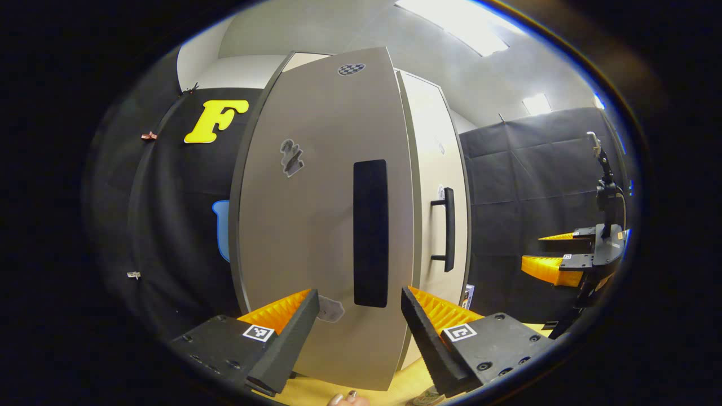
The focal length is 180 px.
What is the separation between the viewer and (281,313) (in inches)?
3.56

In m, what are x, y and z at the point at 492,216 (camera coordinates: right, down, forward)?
(0.932, 0.092, 1.016)

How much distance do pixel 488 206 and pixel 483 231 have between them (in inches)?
8.29

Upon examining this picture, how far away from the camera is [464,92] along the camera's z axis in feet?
6.577

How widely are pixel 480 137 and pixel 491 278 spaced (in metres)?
1.188

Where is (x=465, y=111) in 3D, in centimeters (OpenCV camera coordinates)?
(203.9, -205.6, 258.9)

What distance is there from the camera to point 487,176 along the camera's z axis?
1.065 m

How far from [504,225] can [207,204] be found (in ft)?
5.493

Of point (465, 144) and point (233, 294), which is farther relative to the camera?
point (465, 144)

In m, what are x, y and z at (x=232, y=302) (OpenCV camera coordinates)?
(-0.580, 0.503, 0.552)

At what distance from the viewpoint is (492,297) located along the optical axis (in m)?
0.867

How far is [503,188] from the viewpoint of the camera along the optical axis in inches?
37.24

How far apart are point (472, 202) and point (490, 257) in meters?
0.485

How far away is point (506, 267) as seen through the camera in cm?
85.0

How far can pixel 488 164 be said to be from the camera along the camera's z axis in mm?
1048

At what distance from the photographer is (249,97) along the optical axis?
0.678 meters

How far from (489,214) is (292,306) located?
4.414 ft

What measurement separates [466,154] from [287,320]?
154.8 centimetres

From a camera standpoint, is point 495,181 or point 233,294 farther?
point 495,181

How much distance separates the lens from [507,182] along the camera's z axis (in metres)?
0.909

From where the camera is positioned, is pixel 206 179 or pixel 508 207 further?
pixel 508 207

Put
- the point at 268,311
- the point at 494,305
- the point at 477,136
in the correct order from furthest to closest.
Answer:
the point at 477,136 > the point at 494,305 > the point at 268,311

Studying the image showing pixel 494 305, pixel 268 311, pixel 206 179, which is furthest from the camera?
pixel 494 305
